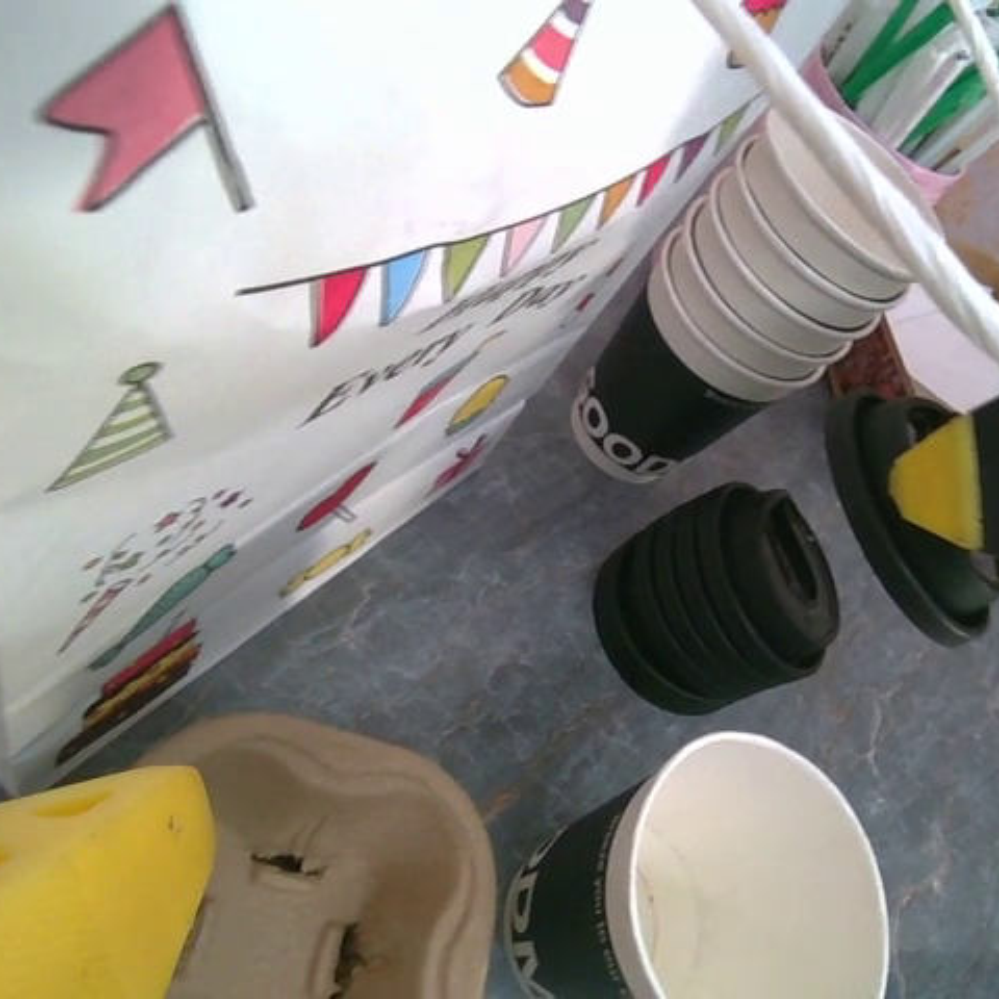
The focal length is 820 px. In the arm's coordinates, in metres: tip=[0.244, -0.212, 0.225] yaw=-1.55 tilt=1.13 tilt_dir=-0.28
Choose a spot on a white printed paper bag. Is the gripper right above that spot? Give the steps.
White printed paper bag: pixel (273, 250)
Where the gripper would land: (262, 946)
Offset right in the picture ~ -0.051 m
Offset up in the picture ~ 0.051 m
Picture right, in the arm's axes = (cos(yaw), sin(yaw)) = (cos(-1.55), sin(-1.55)) = (0.021, -1.000)
Picture up, in the arm's axes = (-sin(yaw), cos(yaw)) = (1.000, 0.021)
Move = offset right * picture right + offset up * picture up = -0.051 * (0.021, -1.000) + 0.051 * (1.000, 0.021) = (0.050, 0.052) m
New position = tip + move = (0.244, -0.212) + (0.050, 0.052) = (0.294, -0.160) m
Distance to move = sqrt(0.050**2 + 0.052**2) = 0.072 m
Lined up (within 0.02 m)? 0.072 >= 0.02, so no
